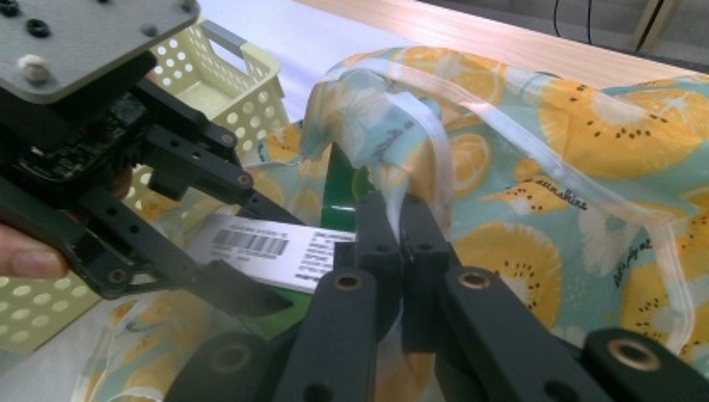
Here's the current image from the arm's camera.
Question: Measure the straight-line distance from the surface at column 550, row 227 to the surface at column 213, row 92. Answer in cm. Use a full sentence.
Answer: Measured in 3D, the distance from the surface at column 550, row 227 to the surface at column 213, row 92 is 39.3 centimeters.

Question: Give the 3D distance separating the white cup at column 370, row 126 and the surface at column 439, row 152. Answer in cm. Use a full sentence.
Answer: I don't see the white cup anywhere in the frame.

Question: Point to any box.
Answer: column 266, row 247

Question: checking depth order, the surface at column 371, row 108 or the surface at column 38, row 82 nearer the camera? Use a full sentence.
Answer: Checking the surface at column 371, row 108 against the surface at column 38, row 82, the one with less depth is the surface at column 38, row 82.

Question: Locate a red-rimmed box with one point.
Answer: I can't tell, because I don't see any red-rimmed box.

